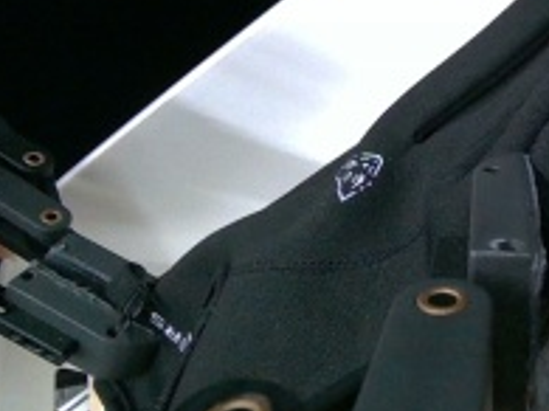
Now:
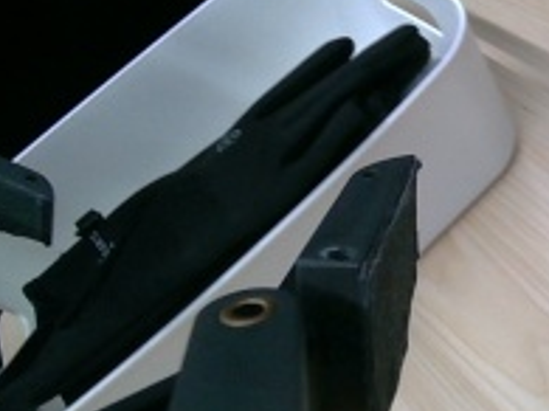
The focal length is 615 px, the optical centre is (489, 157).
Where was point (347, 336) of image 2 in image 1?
on the gripper
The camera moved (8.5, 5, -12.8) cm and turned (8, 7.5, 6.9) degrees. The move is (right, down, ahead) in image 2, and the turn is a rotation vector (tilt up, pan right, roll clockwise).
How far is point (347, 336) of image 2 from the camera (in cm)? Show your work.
Same point in image 1: it moves with the camera, so can't triangulate
Depth: about 7.1 cm
